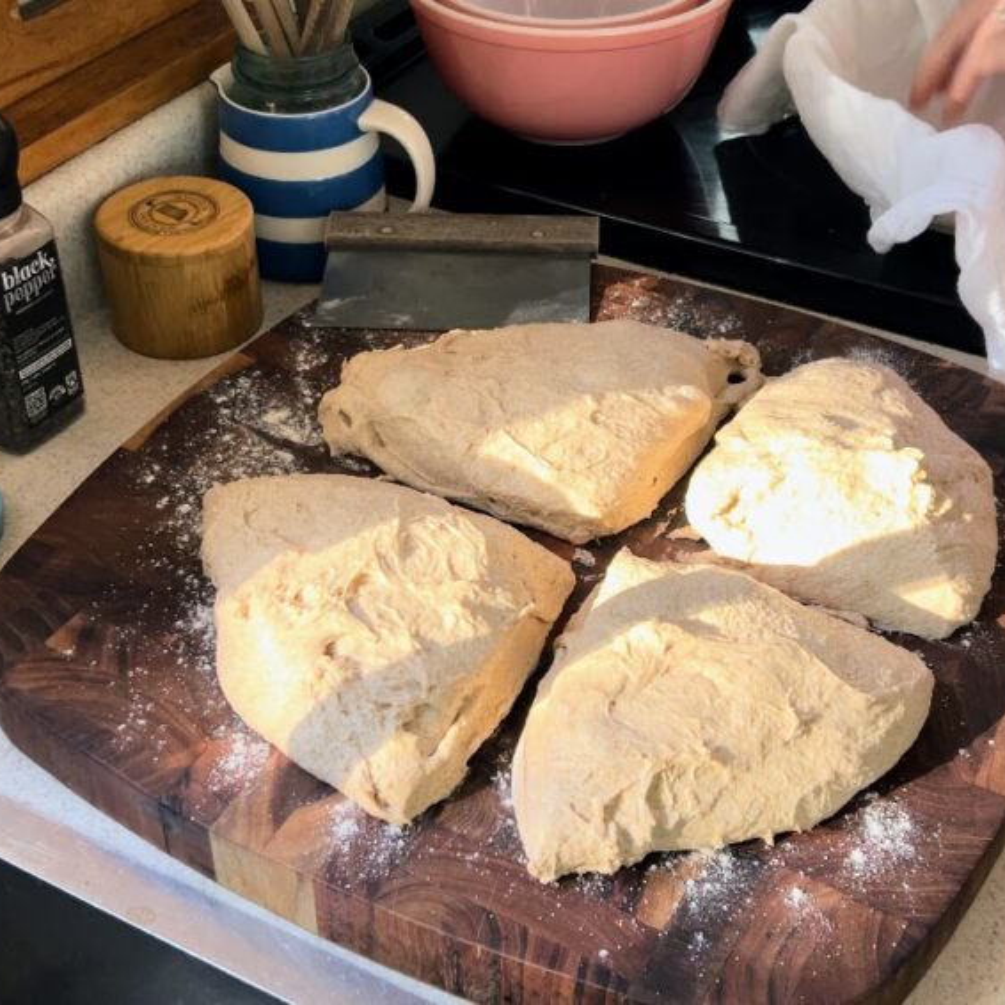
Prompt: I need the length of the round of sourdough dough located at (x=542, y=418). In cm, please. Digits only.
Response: 20.4

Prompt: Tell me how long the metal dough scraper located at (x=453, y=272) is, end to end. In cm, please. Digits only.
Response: 13.5

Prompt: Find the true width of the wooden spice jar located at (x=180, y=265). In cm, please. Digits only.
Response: 9.1

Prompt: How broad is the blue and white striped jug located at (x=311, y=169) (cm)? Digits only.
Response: 12.0

